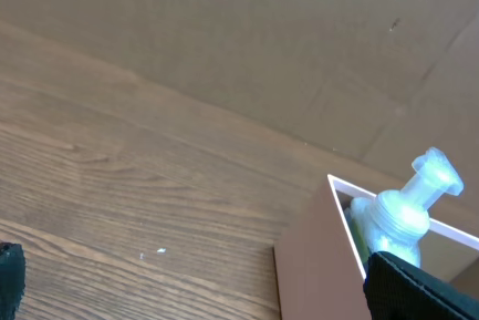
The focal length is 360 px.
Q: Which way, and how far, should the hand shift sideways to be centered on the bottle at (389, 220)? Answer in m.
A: right 0.151 metres
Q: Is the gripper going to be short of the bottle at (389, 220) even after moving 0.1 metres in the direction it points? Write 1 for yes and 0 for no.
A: 1
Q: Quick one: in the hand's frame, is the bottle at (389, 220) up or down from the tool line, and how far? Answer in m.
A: down 0.105 metres
